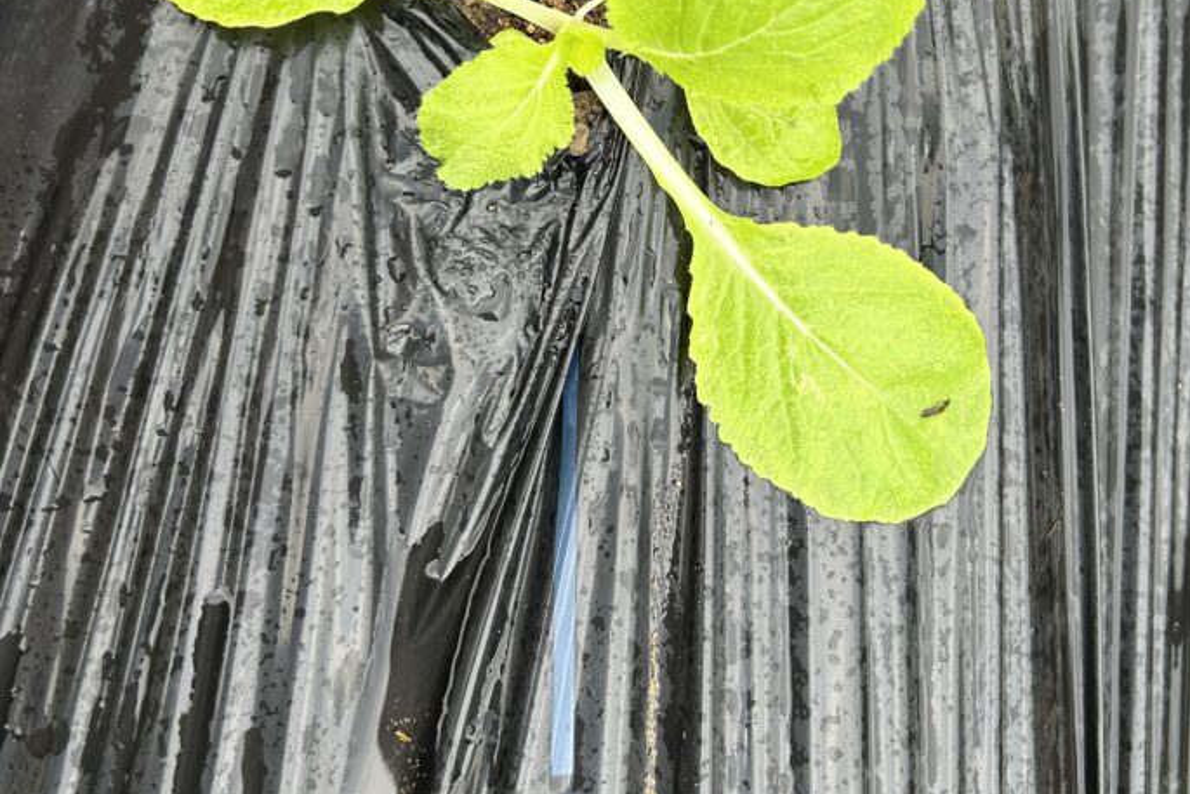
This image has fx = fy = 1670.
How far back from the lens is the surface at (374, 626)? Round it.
12 inches
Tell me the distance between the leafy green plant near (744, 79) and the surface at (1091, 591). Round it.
6 inches
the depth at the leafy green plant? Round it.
11 inches
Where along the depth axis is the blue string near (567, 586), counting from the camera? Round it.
13 inches
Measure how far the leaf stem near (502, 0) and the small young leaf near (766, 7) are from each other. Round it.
2 inches
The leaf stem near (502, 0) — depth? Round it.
12 inches
